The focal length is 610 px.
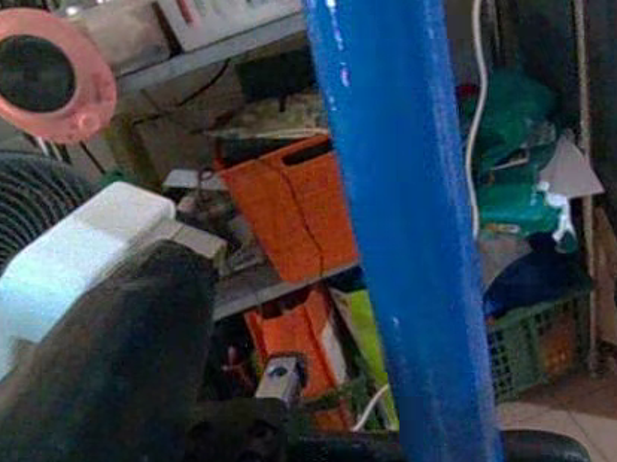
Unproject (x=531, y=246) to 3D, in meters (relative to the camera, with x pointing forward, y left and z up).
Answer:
(0.978, -0.381, -0.027)

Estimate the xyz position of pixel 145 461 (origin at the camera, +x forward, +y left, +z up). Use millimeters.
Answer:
(70, 19, -27)

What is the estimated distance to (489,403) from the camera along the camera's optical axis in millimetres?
104

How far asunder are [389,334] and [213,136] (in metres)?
0.857

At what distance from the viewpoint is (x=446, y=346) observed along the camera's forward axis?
0.096 metres

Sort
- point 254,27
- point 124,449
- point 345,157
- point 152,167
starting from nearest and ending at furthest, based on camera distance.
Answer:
point 124,449, point 345,157, point 254,27, point 152,167

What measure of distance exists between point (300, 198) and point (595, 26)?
516 mm

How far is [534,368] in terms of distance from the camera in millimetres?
988

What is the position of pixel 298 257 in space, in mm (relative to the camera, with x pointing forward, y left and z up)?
(907, 12, -40)

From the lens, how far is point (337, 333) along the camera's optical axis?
1.014 m

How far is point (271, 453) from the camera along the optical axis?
0.135m

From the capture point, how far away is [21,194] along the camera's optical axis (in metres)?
0.658

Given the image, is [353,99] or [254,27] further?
[254,27]

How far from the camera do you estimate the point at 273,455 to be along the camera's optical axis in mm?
135

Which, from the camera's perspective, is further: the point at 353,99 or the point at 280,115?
the point at 280,115

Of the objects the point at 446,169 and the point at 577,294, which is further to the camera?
the point at 577,294

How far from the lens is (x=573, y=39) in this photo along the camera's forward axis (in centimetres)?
89.7

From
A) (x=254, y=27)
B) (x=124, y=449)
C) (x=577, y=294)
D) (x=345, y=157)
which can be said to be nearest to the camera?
(x=124, y=449)

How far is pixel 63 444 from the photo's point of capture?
59mm

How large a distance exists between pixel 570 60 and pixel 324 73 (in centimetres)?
97.0

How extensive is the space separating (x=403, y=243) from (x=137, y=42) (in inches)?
31.22

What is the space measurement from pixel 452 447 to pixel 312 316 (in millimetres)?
857

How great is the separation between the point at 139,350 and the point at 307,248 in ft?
2.715
